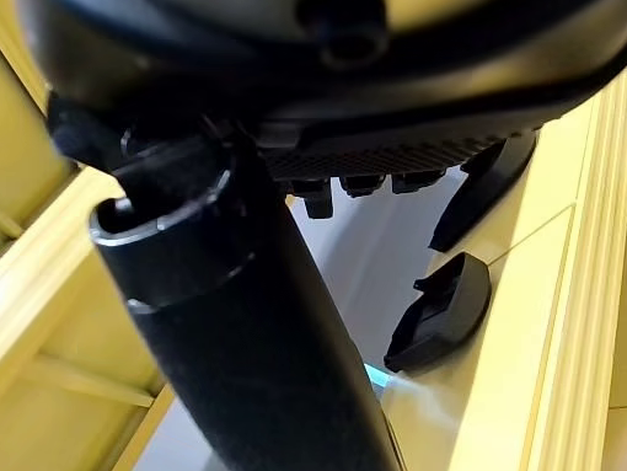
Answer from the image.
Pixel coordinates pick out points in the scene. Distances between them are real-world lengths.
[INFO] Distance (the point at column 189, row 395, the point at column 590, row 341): 29.4 cm.
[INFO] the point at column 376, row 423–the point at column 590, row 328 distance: 27.0 cm.
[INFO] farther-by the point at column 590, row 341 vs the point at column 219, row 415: 19.6 cm.
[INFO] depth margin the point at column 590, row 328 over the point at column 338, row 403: 20.0 cm.
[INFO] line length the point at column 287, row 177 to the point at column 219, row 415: 4.5 cm.
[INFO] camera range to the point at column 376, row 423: 6.4 cm.
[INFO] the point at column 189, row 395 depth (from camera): 5.6 cm.
